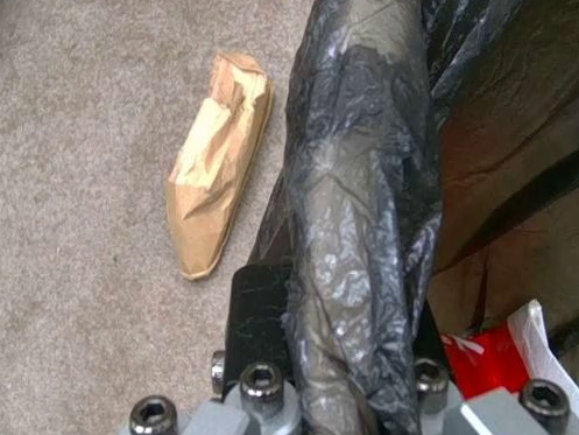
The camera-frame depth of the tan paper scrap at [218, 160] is 57.1cm.
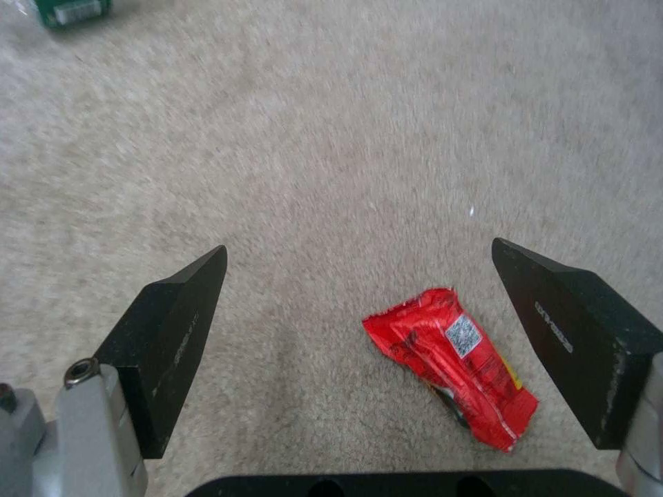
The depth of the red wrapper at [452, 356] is 16.1cm.
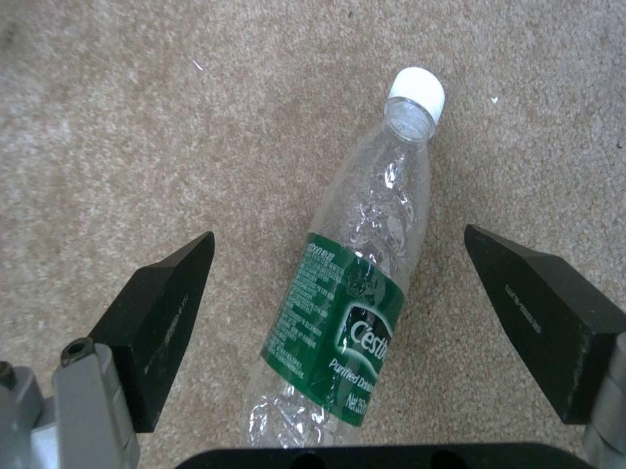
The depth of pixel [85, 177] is 22.1cm.
